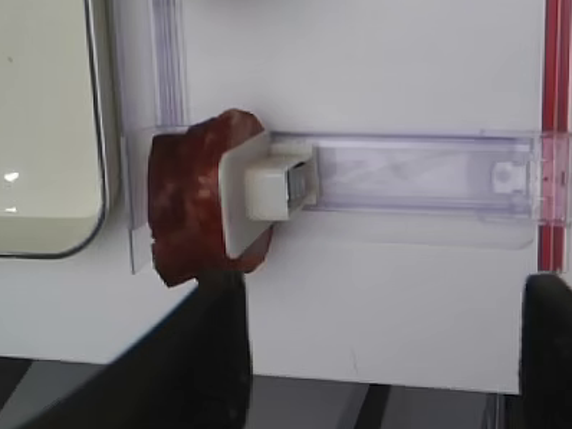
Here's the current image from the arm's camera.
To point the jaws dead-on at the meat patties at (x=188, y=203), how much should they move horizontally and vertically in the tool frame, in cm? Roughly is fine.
Shift 7 centimetres to the left and 4 centimetres down.
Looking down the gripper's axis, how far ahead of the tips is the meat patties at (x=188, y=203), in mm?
I'd say 125 millimetres.
